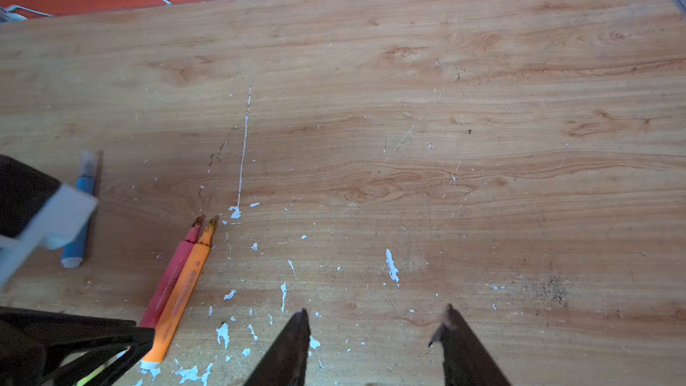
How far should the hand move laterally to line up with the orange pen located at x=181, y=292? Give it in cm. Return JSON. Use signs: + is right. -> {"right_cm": -17.7}
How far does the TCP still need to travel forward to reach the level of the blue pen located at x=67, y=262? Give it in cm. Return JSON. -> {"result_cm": 15.9}
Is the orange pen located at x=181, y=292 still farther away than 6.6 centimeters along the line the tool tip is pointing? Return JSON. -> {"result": true}
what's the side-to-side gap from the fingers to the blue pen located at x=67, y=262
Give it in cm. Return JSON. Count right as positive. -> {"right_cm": -31.1}
